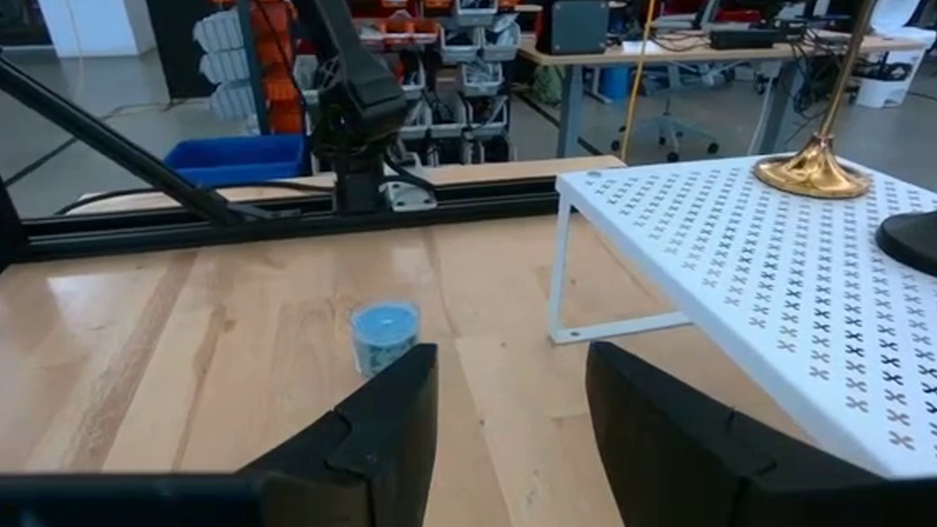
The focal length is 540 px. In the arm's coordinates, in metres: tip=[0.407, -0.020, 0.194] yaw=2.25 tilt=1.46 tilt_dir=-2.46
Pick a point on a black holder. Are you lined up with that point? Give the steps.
Black holder: at (936, 240)
Where the gripper would land if lowered straight down: below the image
Gap right in the image ~ 0.217 m
Gap up in the image ~ 0.145 m
Image right, in the arm's axes = (cos(yaw), sin(yaw)) = (cos(2.25), sin(2.25)) = (-0.628, 0.778)
Image up, in the arm's axes = (-sin(yaw), cos(yaw)) = (-0.778, -0.628)
Move = gap right * image right + gap up * image up = 0.217 * (-0.628, 0.778) + 0.145 * (-0.778, -0.628) = (-0.249, 0.078) m
Target = tip + move = (0.407, -0.020) + (-0.249, 0.078) = (0.158, 0.058) m
Distance to move = sqrt((-0.249)**2 + 0.078**2) = 0.261 m
Lined up (within 0.02 m)? 0.261 >= 0.02, so no
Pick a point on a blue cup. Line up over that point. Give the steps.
Blue cup: at (384, 321)
Where the gripper would land if lowered straight down: below the image
Gap right in the image ~ -0.069 m
Gap up in the image ~ 0.245 m
Image right, in the arm's axes = (cos(yaw), sin(yaw)) = (cos(2.25), sin(2.25)) = (-0.628, 0.778)
Image up, in the arm's axes = (-sin(yaw), cos(yaw)) = (-0.778, -0.628)
Move = gap right * image right + gap up * image up = -0.069 * (-0.628, 0.778) + 0.245 * (-0.778, -0.628) = (-0.147, -0.208) m
Target = tip + move = (0.407, -0.020) + (-0.147, -0.208) = (0.260, -0.228) m
Distance to move = sqrt((-0.147)**2 + (-0.208)**2) = 0.255 m
Lined up already (within 0.02 m)? 0.255 >= 0.02, so no
